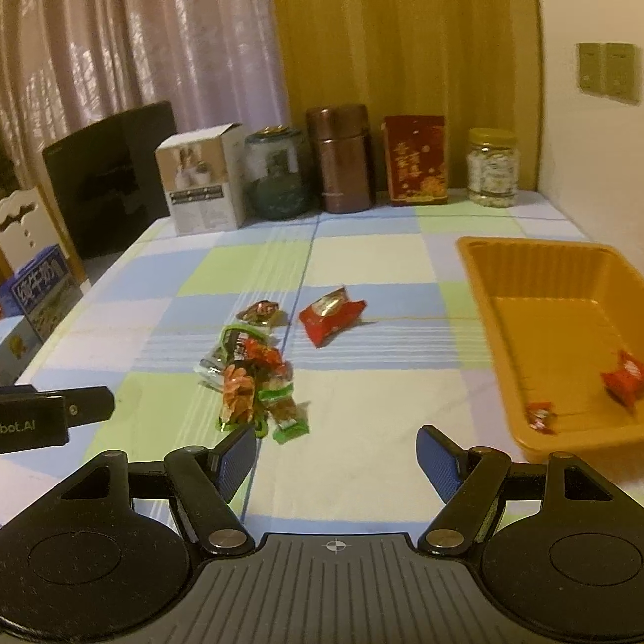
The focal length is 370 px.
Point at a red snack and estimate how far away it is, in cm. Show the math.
Position in the image: (332, 314)
Opposite edges: (306, 332), (350, 300)
Apparent size = sqrt((350 - 306)^2 + (332 - 300)^2) = 54 px
Actual size: about 5.5 cm
Distance = focal length * actual size / apparent size = 370 * 5.5 / 54 = 37.7 cm
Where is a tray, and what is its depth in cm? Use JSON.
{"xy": [560, 307], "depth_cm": 37.3}
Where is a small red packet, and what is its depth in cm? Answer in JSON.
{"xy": [632, 379], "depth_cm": 24.5}
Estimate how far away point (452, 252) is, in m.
0.492
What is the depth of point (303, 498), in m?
0.249
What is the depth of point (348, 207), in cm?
63.4
